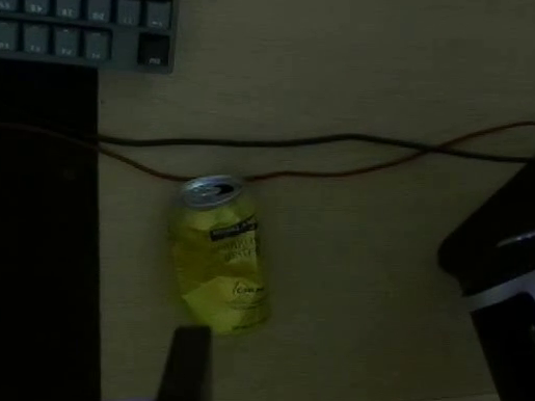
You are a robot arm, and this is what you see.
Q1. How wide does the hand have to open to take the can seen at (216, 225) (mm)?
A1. 70mm

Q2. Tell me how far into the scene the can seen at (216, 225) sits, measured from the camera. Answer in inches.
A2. 22.1in

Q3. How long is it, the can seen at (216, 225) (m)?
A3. 0.123m

